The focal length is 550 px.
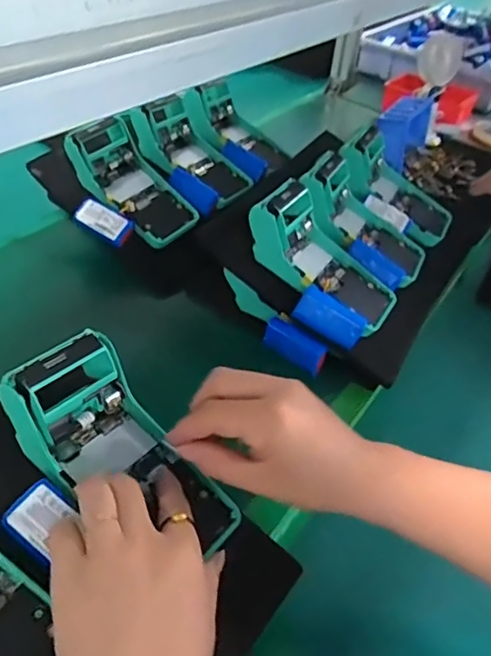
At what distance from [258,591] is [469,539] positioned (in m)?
0.141

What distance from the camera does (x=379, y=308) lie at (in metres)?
0.580

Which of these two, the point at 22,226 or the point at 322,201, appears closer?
the point at 322,201

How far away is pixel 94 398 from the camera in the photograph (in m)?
0.386

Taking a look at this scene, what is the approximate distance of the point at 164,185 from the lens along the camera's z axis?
2.296 ft

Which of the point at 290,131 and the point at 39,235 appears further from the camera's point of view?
the point at 290,131

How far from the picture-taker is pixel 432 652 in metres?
0.374

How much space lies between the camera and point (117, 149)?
0.681 meters

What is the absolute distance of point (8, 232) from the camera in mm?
713

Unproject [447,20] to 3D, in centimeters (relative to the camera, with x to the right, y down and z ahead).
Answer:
(55.3, -84.1, 150.3)

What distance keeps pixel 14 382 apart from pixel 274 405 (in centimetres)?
16.3

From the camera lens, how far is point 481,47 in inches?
52.02

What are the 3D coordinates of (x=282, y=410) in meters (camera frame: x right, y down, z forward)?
(0.021, 0.048, 0.317)

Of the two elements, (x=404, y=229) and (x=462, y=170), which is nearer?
(x=404, y=229)

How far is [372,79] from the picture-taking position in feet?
4.387

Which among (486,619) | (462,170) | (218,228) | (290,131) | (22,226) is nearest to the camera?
(486,619)

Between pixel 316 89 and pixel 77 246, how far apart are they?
30.61 inches

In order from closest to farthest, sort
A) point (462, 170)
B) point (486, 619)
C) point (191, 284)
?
point (486, 619), point (191, 284), point (462, 170)

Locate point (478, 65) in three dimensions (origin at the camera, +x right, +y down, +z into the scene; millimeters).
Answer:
(522, -588, 1228)

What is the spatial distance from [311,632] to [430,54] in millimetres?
921

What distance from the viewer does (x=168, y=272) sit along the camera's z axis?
0.658 m

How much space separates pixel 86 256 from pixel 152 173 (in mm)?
143
